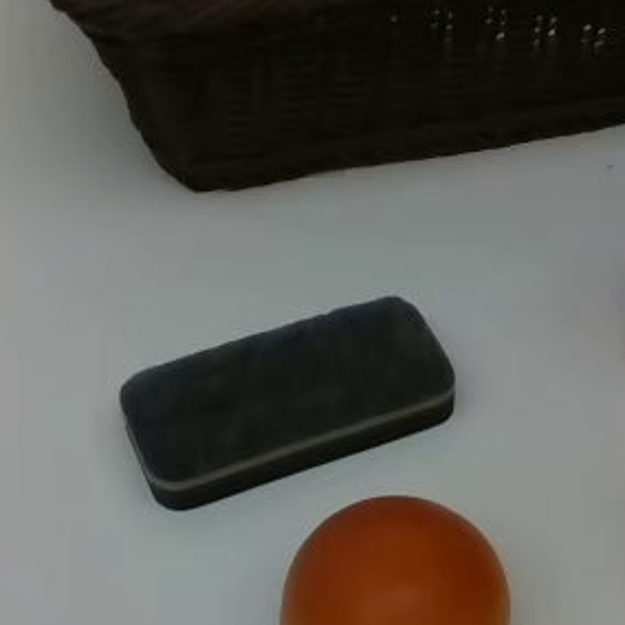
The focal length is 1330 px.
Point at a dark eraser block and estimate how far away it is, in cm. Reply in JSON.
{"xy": [287, 401], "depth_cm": 41.9}
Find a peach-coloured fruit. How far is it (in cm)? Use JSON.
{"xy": [397, 608], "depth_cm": 33.8}
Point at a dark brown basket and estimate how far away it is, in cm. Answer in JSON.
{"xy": [392, 69], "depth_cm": 47.1}
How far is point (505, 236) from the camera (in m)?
0.50
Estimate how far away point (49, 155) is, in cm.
52.2
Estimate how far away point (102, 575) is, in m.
0.40
